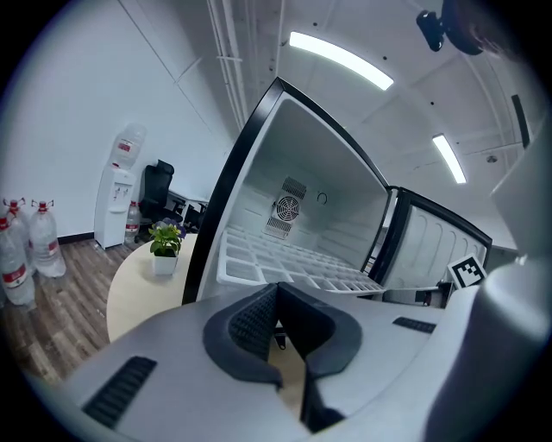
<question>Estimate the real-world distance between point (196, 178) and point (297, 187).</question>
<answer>300.0 cm</answer>
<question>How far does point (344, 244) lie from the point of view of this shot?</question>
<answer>38.9 cm</answer>
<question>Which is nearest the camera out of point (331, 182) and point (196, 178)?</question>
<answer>Point (331, 182)</answer>
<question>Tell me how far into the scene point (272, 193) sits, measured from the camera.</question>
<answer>40.1 cm</answer>
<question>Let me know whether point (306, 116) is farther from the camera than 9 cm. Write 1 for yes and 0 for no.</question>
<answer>1</answer>
